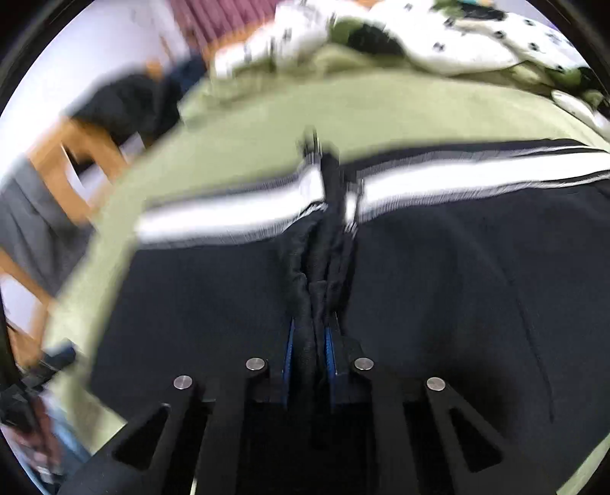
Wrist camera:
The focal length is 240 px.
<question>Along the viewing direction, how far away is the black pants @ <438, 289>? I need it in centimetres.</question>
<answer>About 11.4 centimetres from the camera.</answer>
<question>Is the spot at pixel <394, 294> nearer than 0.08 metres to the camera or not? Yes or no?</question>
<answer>no</answer>
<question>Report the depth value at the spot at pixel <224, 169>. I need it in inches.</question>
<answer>Looks like 12.0 inches.</answer>
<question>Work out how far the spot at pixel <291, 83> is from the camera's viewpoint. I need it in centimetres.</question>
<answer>Looks like 50.5 centimetres.</answer>
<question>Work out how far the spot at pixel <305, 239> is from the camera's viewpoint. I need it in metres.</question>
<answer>Looks like 0.146 metres.</answer>
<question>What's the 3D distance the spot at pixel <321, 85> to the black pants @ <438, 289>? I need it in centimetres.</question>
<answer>Somewhere around 50.8 centimetres.</answer>
